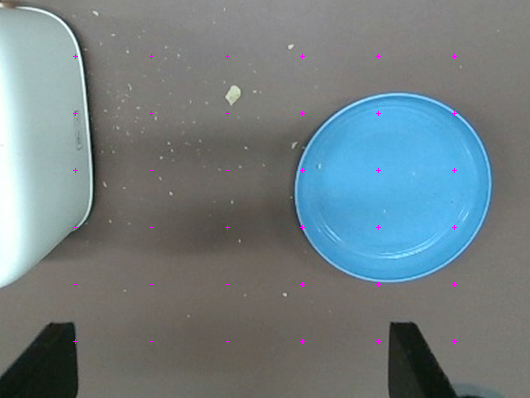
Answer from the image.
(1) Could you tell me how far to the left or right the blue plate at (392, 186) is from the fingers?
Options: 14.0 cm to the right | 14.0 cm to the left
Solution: 14.0 cm to the right
